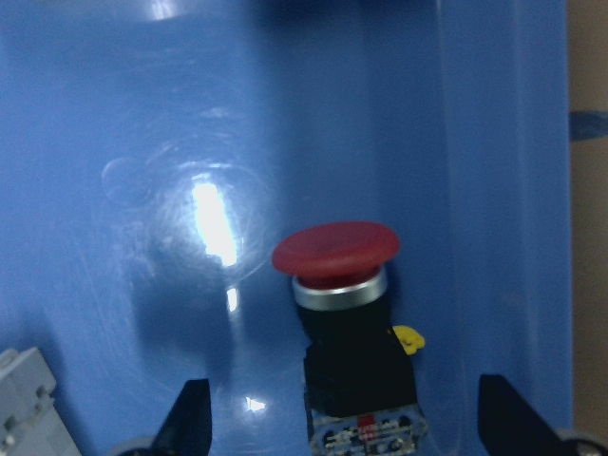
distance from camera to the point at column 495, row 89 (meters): 0.131
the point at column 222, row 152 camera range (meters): 0.146
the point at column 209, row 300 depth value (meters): 0.155
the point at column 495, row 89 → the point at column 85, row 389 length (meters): 0.170
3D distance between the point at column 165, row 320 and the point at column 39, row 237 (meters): 0.050
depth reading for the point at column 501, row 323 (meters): 0.148
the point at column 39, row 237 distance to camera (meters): 0.147
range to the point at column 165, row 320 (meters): 0.155
